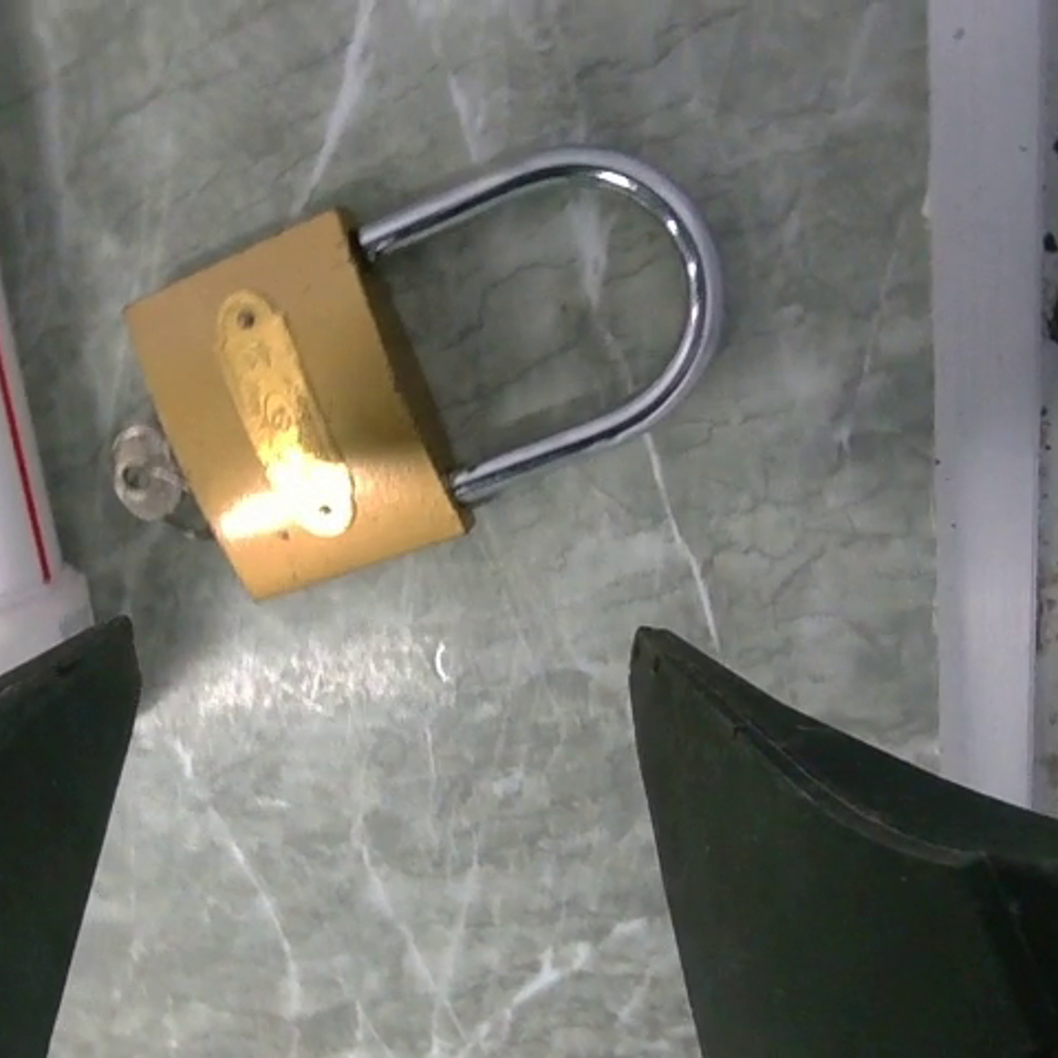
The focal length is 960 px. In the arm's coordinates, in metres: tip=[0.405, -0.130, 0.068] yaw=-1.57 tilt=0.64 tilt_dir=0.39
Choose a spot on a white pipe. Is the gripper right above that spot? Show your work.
White pipe: at (12, 600)
Where the gripper would land: (464, 541)
Offset right in the image ≈ -0.091 m
Offset up in the image ≈ -0.013 m
Image right, in the arm's axes = (cos(yaw), sin(yaw)) = (cos(-1.57), sin(-1.57)) = (0.001, -1.000)
Image up, in the arm's axes = (-sin(yaw), cos(yaw)) = (1.000, 0.001)
Move = offset right × image right + offset up × image up = -0.091 × (0.001, -1.000) + (-0.013) × (1.000, 0.001) = (-0.013, 0.091) m
Goal = tip + move = (0.405, -0.130) + (-0.013, 0.091) = (0.392, -0.039) m
Length of the move = √((-0.013)² + 0.091²) = 0.092 m
Lined up (within 0.02 m)? 0.092 ≥ 0.02, so no
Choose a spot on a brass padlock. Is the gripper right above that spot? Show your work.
Brass padlock: at (305, 446)
Where the gripper would land: (464, 541)
Offset right in the image ≈ -0.028 m
Offset up in the image ≈ 0.022 m
Image right, in the arm's axes = (cos(yaw), sin(yaw)) = (cos(-1.57), sin(-1.57)) = (0.001, -1.000)
Image up, in the arm's axes = (-sin(yaw), cos(yaw)) = (1.000, 0.001)
Move = offset right × image right + offset up × image up = -0.028 × (0.001, -1.000) + 0.022 × (1.000, 0.001) = (0.022, 0.028) m
Goal = tip + move = (0.405, -0.130) + (0.022, 0.028) = (0.427, -0.102) m
Length of the move = √(0.022² + 0.028²) = 0.036 m
Lined up (within 0.02 m)? 0.036 ≥ 0.02, so no
